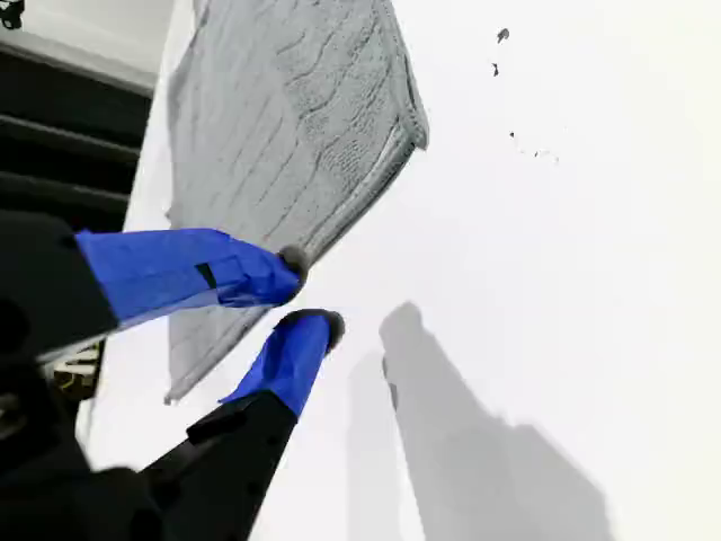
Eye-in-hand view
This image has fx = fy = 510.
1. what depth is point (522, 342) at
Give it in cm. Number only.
11.3
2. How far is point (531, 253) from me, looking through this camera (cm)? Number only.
11.4
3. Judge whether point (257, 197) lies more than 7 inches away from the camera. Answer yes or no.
Yes
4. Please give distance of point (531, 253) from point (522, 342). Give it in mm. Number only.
20
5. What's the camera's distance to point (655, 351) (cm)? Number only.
9.0
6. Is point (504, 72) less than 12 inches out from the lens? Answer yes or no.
Yes
